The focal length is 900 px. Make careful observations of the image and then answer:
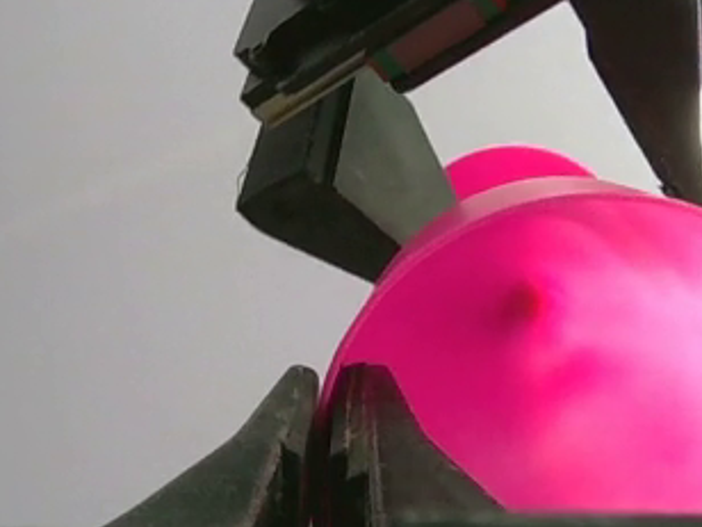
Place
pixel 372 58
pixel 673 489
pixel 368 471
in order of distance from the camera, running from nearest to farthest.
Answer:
pixel 368 471, pixel 673 489, pixel 372 58

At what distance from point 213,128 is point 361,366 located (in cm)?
56.4

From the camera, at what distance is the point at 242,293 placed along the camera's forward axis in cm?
66.4

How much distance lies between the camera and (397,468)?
0.308ft

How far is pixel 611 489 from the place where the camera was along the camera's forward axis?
0.15m

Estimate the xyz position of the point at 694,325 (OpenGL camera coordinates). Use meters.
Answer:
(0.059, -0.011, -0.152)

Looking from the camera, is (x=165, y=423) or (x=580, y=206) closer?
(x=580, y=206)

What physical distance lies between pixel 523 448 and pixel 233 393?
0.51m

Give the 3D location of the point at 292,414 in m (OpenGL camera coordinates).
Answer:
(-0.007, -0.019, -0.114)

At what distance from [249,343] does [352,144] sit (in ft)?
1.51

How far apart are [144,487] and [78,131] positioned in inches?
10.22

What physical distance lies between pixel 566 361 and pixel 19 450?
542mm

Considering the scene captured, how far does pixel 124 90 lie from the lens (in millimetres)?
671

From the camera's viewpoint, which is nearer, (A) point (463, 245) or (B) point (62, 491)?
(A) point (463, 245)

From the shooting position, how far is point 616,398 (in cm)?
15.4

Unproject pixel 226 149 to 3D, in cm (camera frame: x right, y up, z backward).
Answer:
(-9.3, 8.5, -67.8)

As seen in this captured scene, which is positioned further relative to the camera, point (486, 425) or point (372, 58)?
point (372, 58)

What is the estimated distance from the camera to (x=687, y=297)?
0.15 metres

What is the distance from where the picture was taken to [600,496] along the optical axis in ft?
0.50

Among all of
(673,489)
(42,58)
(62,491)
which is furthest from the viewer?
(42,58)

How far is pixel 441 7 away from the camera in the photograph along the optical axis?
0.17 m

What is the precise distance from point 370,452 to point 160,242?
0.58 m

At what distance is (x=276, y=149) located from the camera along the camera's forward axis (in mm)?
212
